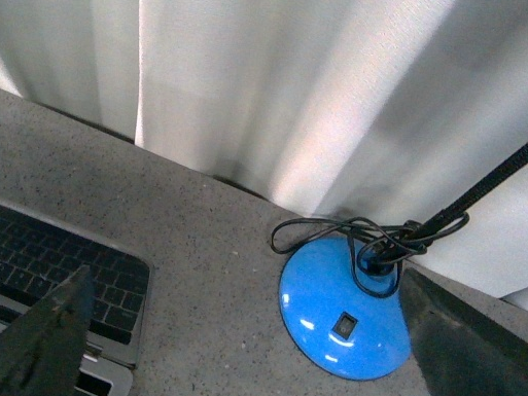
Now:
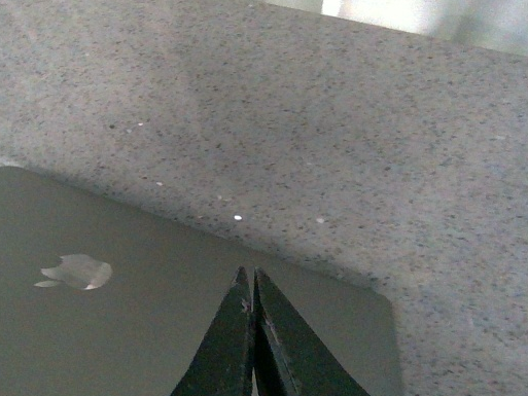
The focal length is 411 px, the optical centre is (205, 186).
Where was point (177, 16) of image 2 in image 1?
[18, 125]
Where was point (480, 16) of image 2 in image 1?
[241, 165]
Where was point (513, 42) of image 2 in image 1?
[259, 186]
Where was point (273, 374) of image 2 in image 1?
on the gripper
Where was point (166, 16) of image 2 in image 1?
[8, 123]
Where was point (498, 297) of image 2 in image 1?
[215, 370]
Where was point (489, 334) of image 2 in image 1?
out of view
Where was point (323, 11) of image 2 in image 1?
[135, 143]
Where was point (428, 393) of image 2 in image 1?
out of view
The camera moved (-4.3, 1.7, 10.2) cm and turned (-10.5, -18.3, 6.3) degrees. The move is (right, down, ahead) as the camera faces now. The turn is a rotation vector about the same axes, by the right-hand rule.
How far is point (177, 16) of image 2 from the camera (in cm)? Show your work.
Match in image 1: (18, 125)
Lens distortion: small
Corrected for the turn = (18, 125) rotated by (10.5, 18.3, -6.3) degrees = (147, 67)
Shift in y = 67 - 16 = 51 px
Pixels from centre = 67 - 186 = -119 px
Depth = (focal length · move down - pixels from centre · move ahead) / shift = (411 · 1.7 - (-119) · 10.2) / 51 = (698.7 - (-1213.8)) / 51 = 1912.5 / 51 = 37.5 cm
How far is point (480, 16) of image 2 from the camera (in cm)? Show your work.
Match in image 1: (241, 165)
Lens distortion: small
Corrected for the turn = (241, 165) rotated by (10.5, 18.3, -6.3) degrees = (378, 70)
Shift in x = 378 - 480 = -102 px
Pixels from centre = 378 - 205 = 173 px
Depth = (focal length · move right - pixels from centre · move ahead) / shift = (411 · (-4.3) - 173 · 10.2) / (-102) = (-1767.3 - 1764.6) / (-102) = -3531.9 / (-102) = 34.6 cm
